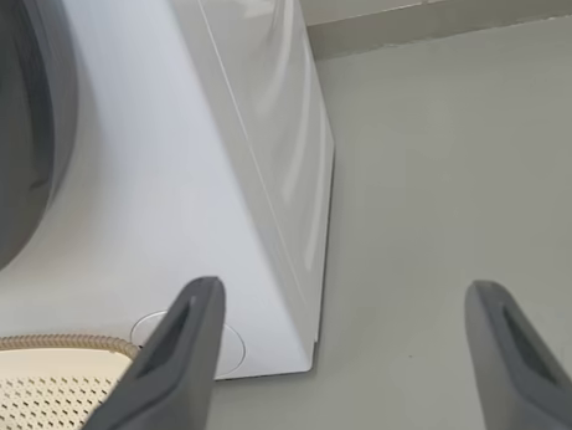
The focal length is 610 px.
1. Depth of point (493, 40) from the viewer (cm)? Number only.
102.4
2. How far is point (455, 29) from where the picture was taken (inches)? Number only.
41.2
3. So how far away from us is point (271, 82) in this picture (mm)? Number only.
558
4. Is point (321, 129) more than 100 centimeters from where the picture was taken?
No.
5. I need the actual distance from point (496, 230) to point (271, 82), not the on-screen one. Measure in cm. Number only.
31.4
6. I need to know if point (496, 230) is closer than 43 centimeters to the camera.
No.
